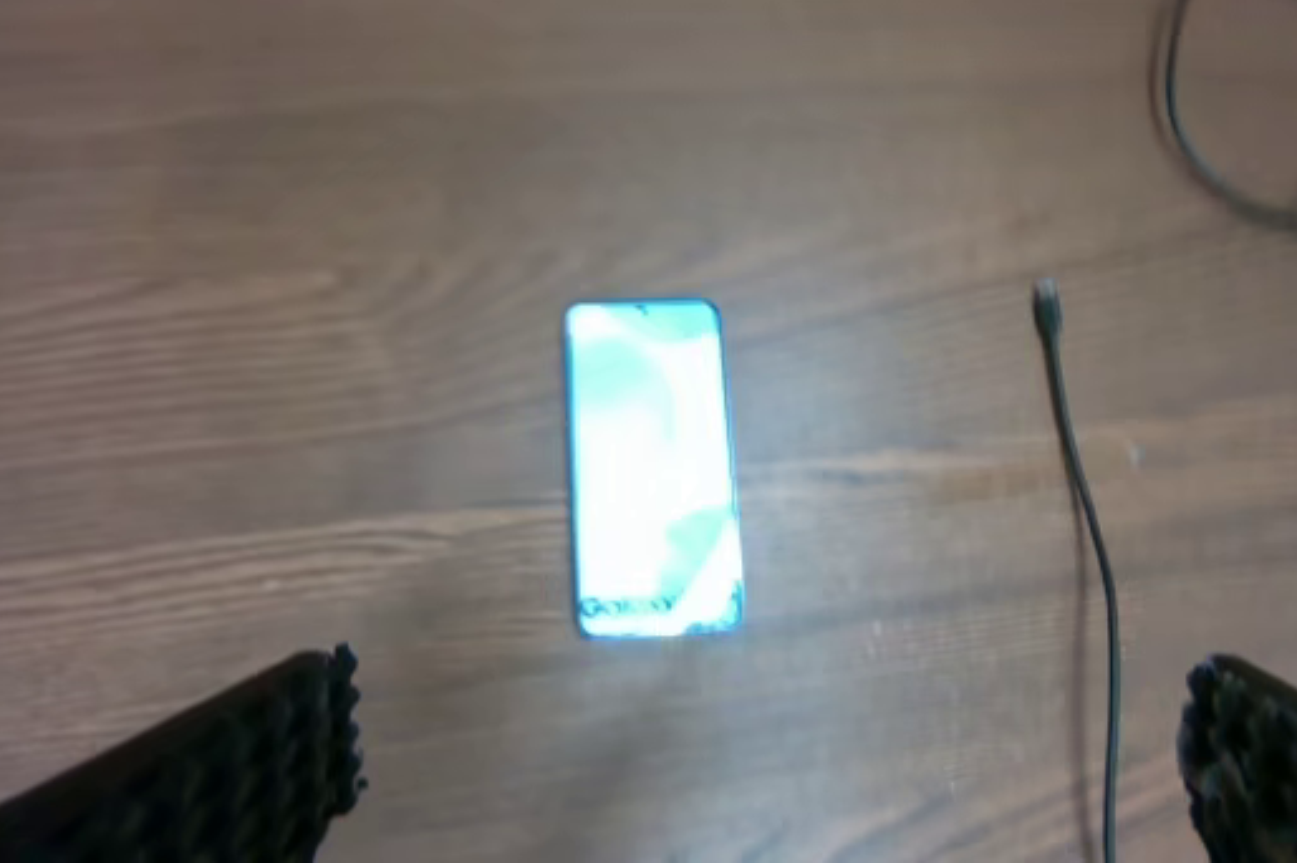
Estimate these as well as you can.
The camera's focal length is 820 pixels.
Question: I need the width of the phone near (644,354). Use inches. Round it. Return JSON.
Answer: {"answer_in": 3}

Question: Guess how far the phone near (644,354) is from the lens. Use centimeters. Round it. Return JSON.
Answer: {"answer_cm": 39}

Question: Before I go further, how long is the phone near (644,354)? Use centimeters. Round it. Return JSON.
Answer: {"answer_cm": 16}

